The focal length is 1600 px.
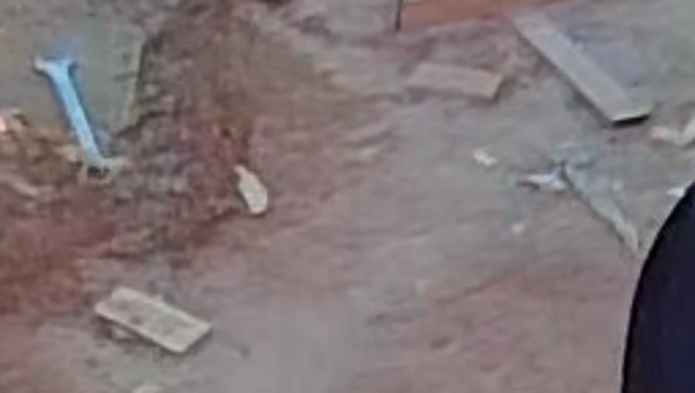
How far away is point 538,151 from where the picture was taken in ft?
4.268

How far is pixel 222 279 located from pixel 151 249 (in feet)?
0.201

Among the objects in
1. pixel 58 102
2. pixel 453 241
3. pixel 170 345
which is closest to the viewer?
pixel 170 345

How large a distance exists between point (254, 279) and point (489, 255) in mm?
176

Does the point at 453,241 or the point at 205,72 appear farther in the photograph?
the point at 205,72

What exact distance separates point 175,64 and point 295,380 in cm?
39.8

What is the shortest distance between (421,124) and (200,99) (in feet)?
0.604

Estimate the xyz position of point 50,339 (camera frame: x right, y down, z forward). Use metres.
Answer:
(-0.204, 0.098, 1.104)

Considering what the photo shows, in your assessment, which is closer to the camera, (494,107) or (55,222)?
(55,222)

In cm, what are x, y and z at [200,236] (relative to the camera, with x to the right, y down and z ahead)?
(-11.1, 3.0, 121.3)

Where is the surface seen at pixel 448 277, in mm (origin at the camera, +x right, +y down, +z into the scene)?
(74, 59, 1169)

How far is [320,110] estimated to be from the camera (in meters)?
1.343

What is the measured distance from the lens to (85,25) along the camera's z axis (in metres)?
1.435

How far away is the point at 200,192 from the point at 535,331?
0.291m

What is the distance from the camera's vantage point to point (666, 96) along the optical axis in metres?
1.390

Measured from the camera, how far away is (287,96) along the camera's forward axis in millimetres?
1353

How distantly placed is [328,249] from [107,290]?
6.65 inches

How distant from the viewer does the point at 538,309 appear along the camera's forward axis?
3.749ft

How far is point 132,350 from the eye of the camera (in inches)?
43.19

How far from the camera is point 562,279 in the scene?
1.169 metres

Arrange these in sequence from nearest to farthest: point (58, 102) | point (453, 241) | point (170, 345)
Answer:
point (170, 345) → point (453, 241) → point (58, 102)

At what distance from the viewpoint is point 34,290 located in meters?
1.145

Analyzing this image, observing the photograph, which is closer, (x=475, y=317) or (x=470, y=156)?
(x=475, y=317)
